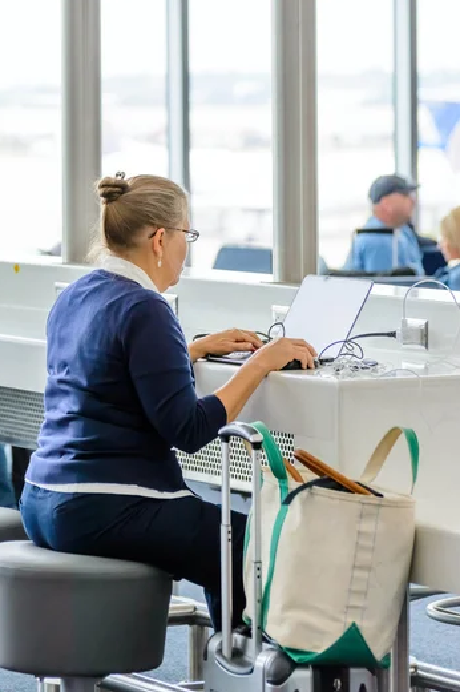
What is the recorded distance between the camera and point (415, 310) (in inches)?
190

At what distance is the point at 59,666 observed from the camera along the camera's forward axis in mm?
3908

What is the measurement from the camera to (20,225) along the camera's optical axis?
1346cm

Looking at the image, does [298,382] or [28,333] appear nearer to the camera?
[298,382]

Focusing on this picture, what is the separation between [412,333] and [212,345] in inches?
21.3

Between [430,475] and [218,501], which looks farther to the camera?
[218,501]

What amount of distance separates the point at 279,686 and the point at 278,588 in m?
0.17

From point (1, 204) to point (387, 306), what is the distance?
8730 millimetres

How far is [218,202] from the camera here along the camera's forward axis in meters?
14.2

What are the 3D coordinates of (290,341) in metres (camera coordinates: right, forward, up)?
(0.11, 4.21, 0.01)

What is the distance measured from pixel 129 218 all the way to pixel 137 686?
3.98 feet

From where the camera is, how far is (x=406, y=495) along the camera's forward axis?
11.6 ft

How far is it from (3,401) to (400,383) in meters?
2.14

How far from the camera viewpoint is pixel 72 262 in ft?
23.4

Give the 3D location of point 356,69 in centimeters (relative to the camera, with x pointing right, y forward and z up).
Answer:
(78, 1427, 170)

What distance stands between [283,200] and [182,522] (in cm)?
232

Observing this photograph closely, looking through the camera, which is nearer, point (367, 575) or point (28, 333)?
point (367, 575)

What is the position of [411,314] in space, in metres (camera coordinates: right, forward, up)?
(0.38, 4.84, 0.07)

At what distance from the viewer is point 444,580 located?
3477 mm

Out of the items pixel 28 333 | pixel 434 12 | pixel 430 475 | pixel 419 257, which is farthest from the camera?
pixel 434 12

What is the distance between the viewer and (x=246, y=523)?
12.7 ft

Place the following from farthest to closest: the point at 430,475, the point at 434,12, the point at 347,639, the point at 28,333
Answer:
the point at 434,12 → the point at 28,333 → the point at 430,475 → the point at 347,639

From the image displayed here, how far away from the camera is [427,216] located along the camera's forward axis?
14254 millimetres
